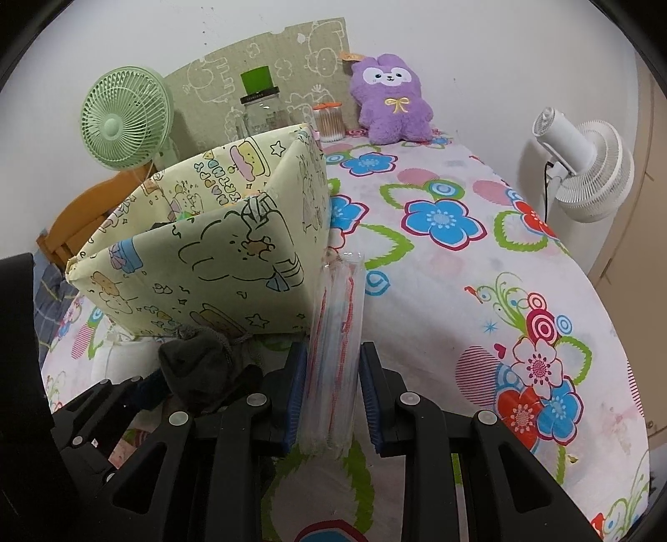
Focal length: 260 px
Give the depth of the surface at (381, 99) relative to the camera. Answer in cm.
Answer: 35.2
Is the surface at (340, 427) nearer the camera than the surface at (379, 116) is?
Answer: yes
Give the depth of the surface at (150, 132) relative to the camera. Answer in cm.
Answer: 30.1
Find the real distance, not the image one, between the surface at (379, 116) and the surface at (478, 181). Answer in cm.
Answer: 21.3
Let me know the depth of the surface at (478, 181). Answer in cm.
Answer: 26.5
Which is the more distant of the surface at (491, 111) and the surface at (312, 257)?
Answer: surface at (491, 111)
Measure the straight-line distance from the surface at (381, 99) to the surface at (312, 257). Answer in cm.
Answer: 37.8
